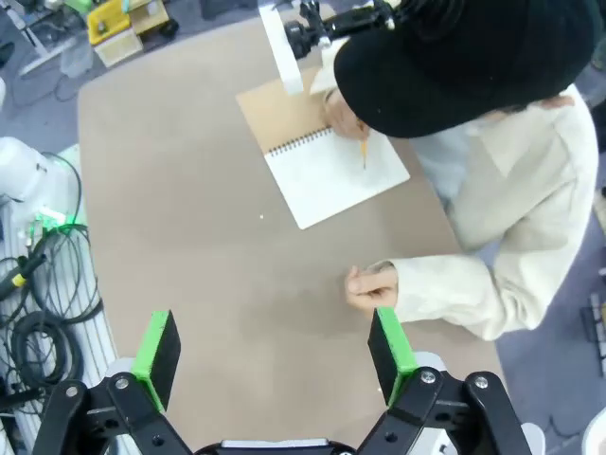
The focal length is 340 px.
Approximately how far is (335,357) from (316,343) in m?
0.036

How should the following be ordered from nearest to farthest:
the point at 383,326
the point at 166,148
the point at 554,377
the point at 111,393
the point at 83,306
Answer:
the point at 111,393, the point at 383,326, the point at 166,148, the point at 83,306, the point at 554,377

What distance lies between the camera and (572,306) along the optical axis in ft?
4.512

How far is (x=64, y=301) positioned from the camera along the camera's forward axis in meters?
0.632

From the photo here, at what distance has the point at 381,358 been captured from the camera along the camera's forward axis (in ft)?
0.410

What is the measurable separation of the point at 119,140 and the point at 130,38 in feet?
4.849

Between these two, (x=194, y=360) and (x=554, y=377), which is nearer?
(x=194, y=360)

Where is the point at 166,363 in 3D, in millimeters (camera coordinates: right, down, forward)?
(-53, 50, 121)

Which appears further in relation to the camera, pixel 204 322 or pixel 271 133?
pixel 271 133

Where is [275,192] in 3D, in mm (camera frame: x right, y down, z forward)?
(-44, -68, 548)

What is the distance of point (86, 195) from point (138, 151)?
129mm

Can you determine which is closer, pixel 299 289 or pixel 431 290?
pixel 431 290

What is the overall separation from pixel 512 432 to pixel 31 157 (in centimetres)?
77.6

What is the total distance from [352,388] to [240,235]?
0.292 meters

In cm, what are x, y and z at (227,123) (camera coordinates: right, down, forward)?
(-13.2, -19.7, 57.6)

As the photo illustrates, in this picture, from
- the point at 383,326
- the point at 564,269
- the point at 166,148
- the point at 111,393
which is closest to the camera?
the point at 111,393

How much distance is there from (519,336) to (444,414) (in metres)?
1.641

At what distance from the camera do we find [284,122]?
22.68 inches

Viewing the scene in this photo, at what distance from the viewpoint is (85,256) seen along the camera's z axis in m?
0.653

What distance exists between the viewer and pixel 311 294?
0.513m

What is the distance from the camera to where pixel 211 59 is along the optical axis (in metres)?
0.610

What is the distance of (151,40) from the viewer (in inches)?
66.16

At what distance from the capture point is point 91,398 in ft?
0.290
